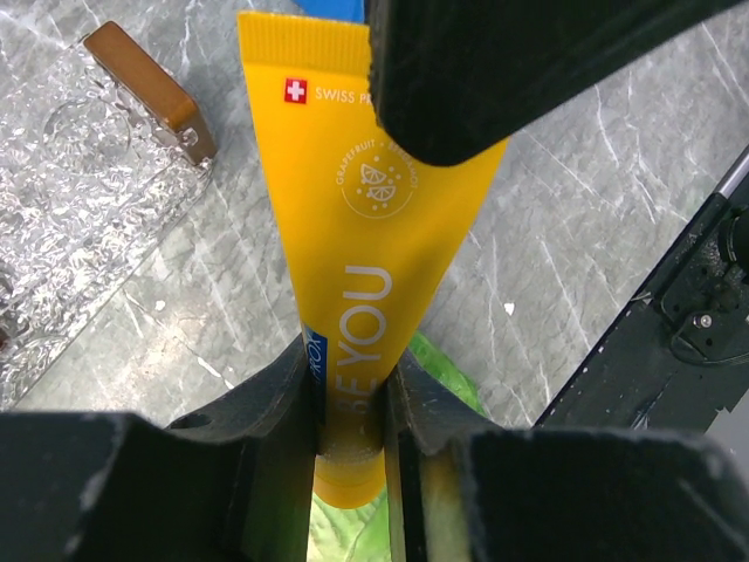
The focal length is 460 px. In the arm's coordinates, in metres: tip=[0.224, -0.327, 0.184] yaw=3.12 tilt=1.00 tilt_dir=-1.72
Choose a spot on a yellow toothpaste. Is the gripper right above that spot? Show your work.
Yellow toothpaste: pixel (363, 235)
Where the gripper would land: (354, 338)
Offset right in the image ≈ -0.009 m
Offset up in the image ≈ 0.020 m
Image right, in the arm's axes = (cos(yaw), sin(yaw)) = (cos(3.12), sin(3.12)) = (-1.000, 0.022)
Image up, in the arm's axes = (-sin(yaw), cos(yaw)) = (-0.022, -1.000)
Move = offset right · image right + offset up · image up = -0.009 · (-1.000, 0.022) + 0.020 · (-0.022, -1.000) = (0.009, -0.020) m
New position = tip + move = (0.224, -0.327) + (0.009, -0.020) = (0.233, -0.347) m
Length of the move = √(0.009² + (-0.020)²) = 0.022 m
Lined up (within 0.02 m)? 0.022 ≥ 0.02, so no
